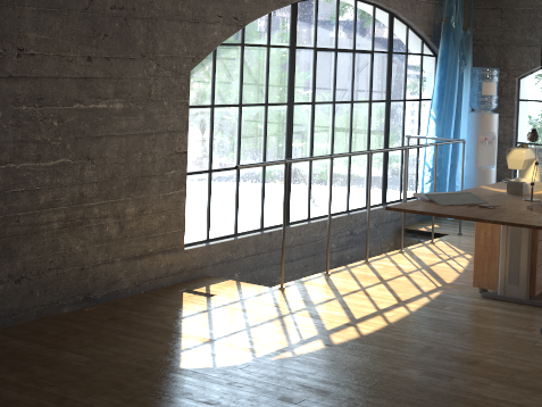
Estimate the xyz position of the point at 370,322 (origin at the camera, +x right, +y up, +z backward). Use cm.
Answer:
(57, -67, -582)

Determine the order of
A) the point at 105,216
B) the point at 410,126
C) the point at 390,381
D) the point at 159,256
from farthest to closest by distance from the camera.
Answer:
1. the point at 410,126
2. the point at 159,256
3. the point at 105,216
4. the point at 390,381

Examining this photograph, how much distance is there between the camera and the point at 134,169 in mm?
6187

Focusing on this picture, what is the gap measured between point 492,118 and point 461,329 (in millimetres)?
4322

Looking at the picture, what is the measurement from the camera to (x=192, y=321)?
18.9 feet

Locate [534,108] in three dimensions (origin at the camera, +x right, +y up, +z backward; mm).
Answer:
(6976, 2492, -26094)

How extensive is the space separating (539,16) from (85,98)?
5363mm

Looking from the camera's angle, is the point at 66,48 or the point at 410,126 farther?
the point at 410,126

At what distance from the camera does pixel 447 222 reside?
31.0ft

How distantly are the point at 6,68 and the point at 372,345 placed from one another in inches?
94.6

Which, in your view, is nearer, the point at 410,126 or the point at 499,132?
the point at 499,132

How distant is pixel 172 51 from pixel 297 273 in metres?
2.26

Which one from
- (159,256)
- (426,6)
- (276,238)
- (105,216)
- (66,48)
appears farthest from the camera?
(426,6)

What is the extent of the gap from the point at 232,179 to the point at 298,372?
31850 mm

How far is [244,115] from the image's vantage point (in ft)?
106

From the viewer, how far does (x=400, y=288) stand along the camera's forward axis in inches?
263

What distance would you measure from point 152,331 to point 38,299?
0.69 metres

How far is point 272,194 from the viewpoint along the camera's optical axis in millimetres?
22702

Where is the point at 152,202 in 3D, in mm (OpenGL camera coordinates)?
(-735, 9, -6360)

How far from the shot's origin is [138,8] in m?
6.03

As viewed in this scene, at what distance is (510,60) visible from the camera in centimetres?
973

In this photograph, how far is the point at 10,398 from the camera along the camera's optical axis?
4.45 metres

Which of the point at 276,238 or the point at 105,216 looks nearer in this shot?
the point at 105,216
